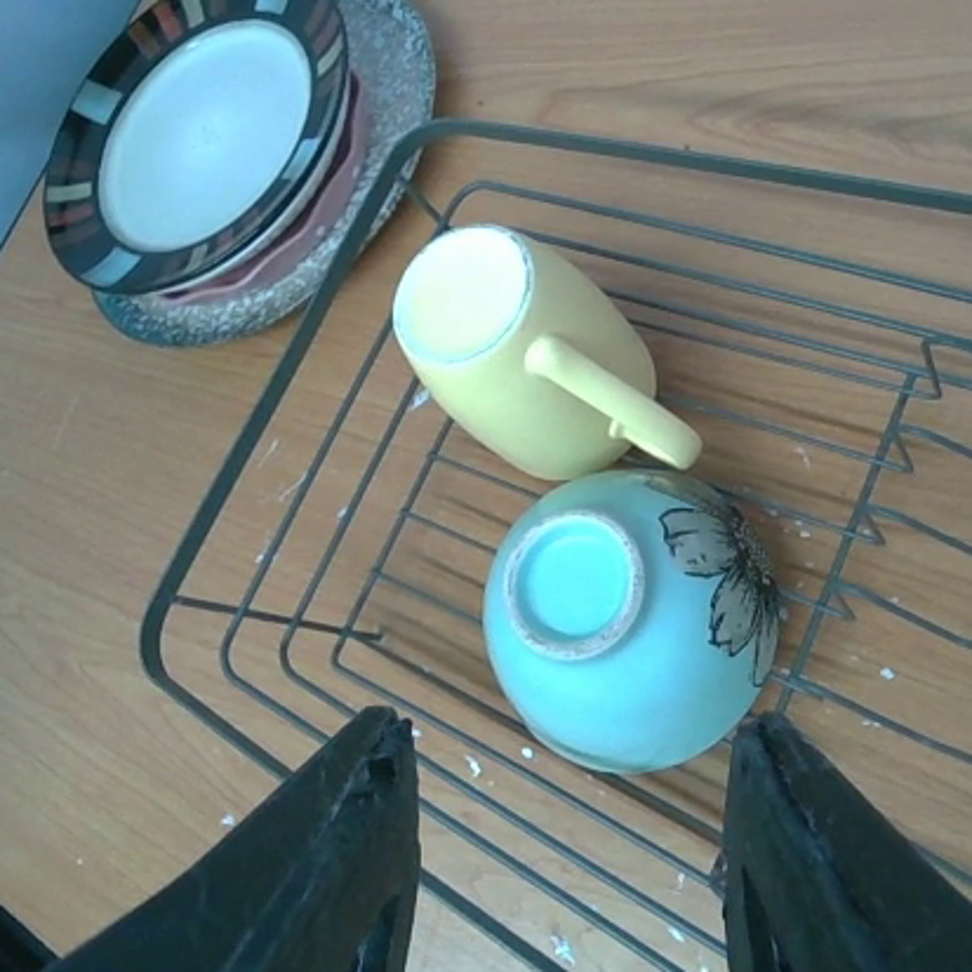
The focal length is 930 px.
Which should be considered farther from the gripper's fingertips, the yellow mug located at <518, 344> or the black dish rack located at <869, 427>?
black dish rack

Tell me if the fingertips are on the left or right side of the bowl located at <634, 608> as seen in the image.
left

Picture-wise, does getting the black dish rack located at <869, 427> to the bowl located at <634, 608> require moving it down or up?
down

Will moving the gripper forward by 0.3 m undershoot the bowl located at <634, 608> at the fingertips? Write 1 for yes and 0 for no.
0

